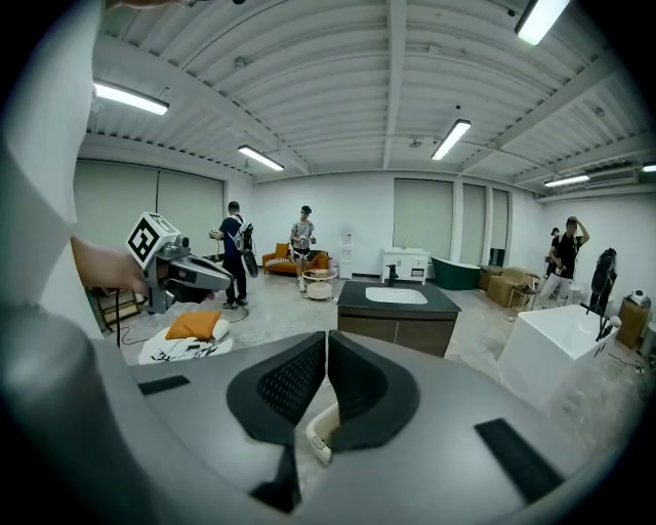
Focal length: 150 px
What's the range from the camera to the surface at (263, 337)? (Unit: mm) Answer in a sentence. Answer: Along the camera's viewing axis, the surface at (263, 337) is 1584 millimetres out.
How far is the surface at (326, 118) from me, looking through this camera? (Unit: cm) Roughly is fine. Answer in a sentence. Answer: The surface at (326, 118) has a depth from the camera of 182 centimetres.
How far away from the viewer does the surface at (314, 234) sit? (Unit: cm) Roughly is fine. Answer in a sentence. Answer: In this image, the depth of the surface at (314, 234) is roughly 404 centimetres.
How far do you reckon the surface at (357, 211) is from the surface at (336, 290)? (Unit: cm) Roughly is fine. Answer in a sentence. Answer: The distance of the surface at (357, 211) from the surface at (336, 290) is about 197 centimetres.
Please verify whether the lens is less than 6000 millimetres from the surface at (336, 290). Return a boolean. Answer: True
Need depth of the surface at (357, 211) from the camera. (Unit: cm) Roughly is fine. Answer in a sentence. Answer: The surface at (357, 211) appears at a camera distance of 366 centimetres.
